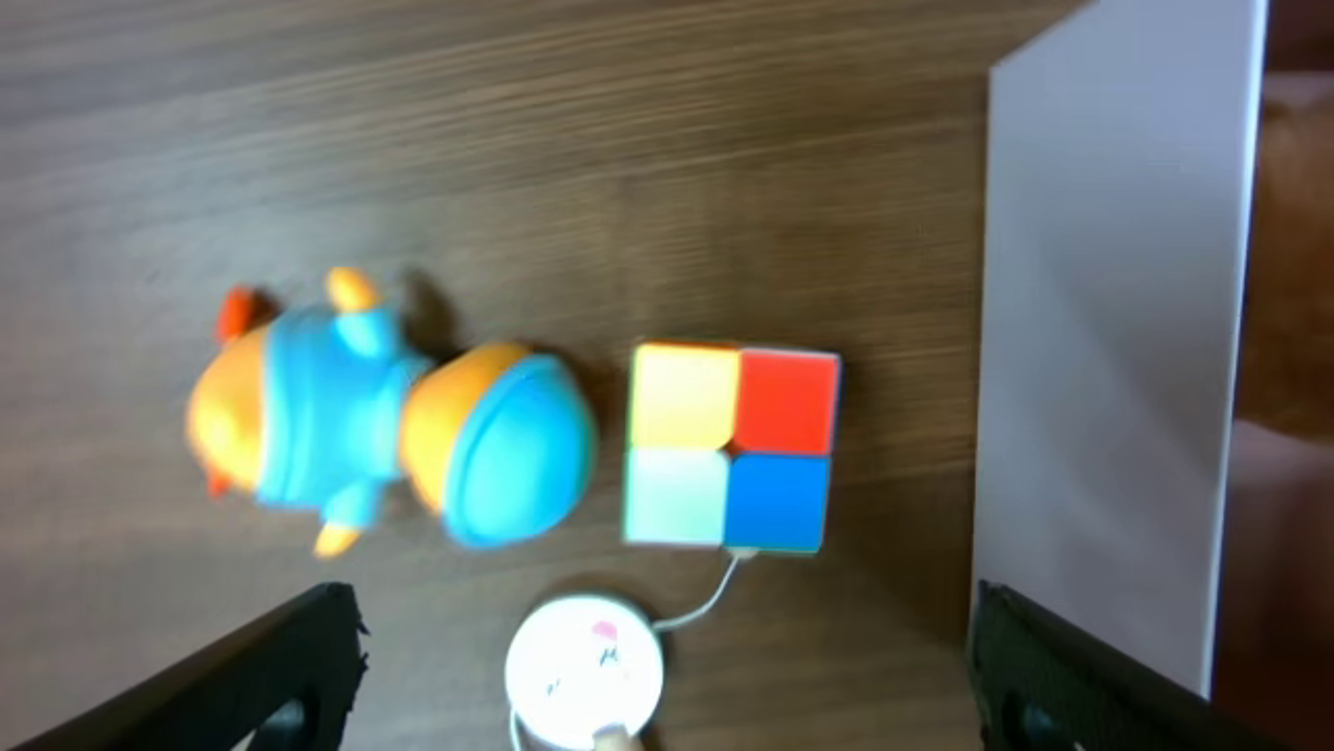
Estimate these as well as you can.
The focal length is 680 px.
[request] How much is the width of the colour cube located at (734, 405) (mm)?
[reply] Approximately 49 mm.
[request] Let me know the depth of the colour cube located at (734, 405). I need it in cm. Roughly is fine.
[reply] Approximately 16 cm.
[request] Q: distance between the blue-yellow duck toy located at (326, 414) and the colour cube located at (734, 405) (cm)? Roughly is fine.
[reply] Approximately 10 cm.
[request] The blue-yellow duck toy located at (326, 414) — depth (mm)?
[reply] Approximately 168 mm.
